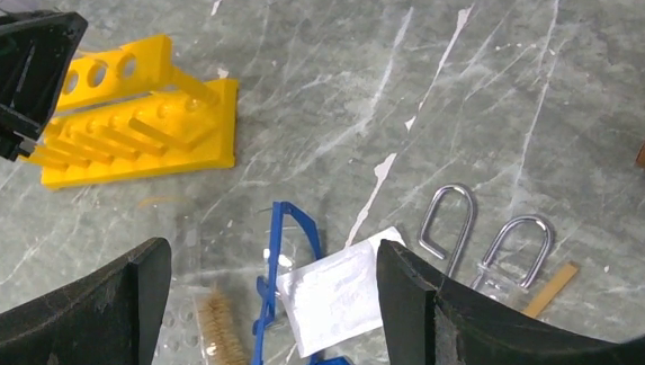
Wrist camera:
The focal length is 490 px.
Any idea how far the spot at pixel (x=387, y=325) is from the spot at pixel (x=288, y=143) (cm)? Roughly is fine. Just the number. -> 28
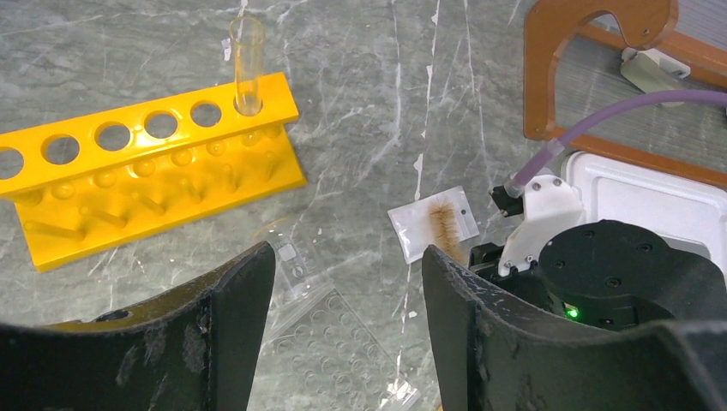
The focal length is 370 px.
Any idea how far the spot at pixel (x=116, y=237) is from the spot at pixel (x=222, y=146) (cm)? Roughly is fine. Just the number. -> 12
